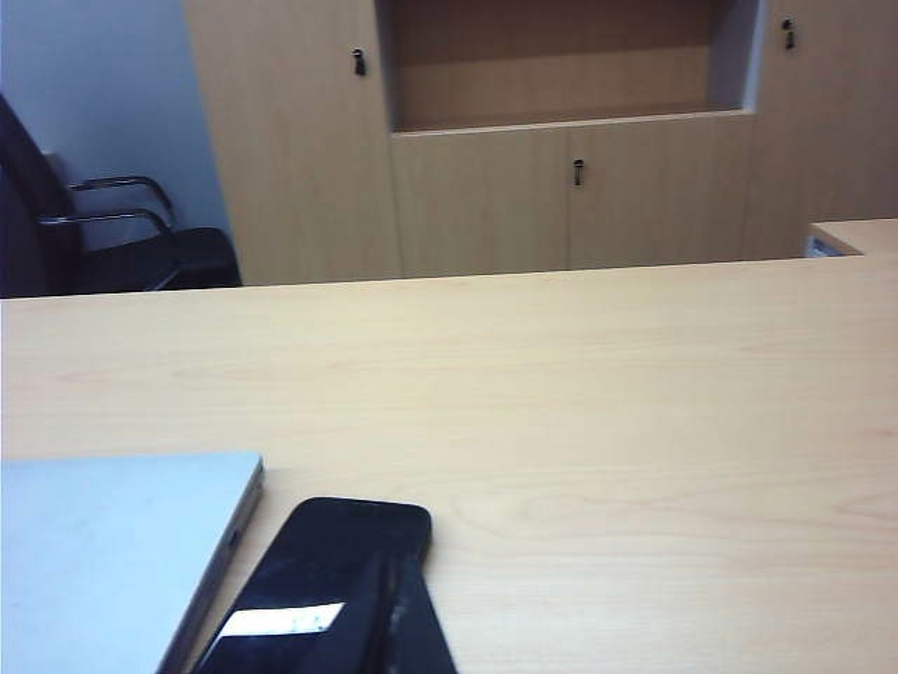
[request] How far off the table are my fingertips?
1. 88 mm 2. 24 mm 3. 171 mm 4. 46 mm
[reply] 3
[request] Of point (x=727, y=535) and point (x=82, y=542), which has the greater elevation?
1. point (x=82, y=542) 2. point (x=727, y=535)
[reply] 1
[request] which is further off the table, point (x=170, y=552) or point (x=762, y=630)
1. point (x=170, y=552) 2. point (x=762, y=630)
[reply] 1
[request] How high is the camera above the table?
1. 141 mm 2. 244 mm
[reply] 2
